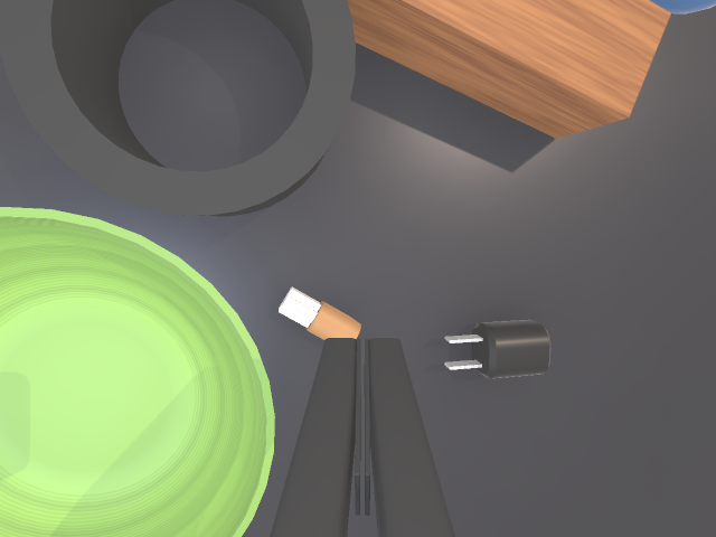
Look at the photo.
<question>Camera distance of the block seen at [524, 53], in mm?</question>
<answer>146 mm</answer>
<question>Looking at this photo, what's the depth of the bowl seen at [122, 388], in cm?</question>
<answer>17.6 cm</answer>
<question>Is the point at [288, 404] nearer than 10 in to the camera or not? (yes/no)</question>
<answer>Yes</answer>
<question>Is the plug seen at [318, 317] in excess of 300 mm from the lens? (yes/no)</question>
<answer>No</answer>
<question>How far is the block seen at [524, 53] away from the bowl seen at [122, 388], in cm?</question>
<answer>20.8 cm</answer>
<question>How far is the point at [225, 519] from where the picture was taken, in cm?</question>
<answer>16.4 cm</answer>
